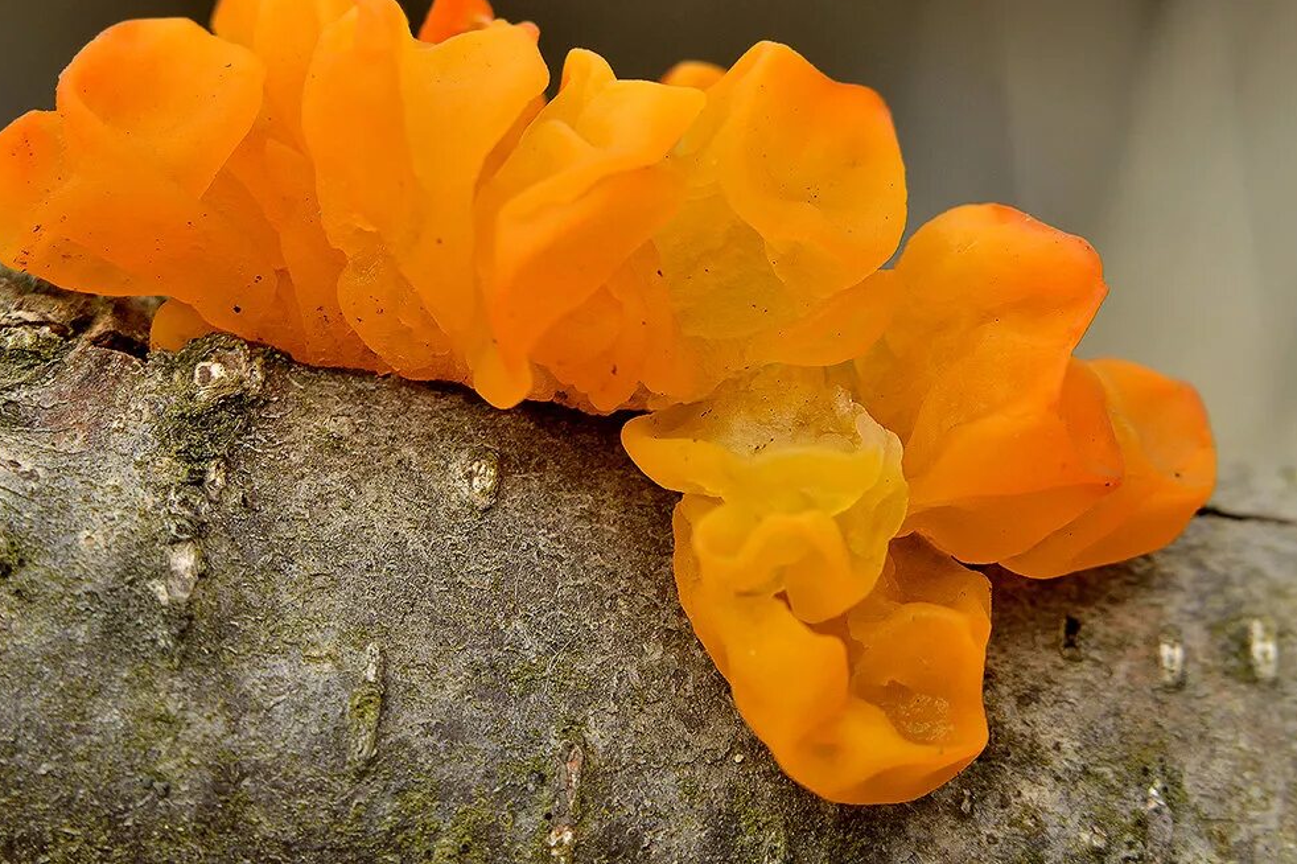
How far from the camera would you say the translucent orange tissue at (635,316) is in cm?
6.1 cm
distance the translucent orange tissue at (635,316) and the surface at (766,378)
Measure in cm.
0.6 cm
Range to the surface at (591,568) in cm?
6.3 cm
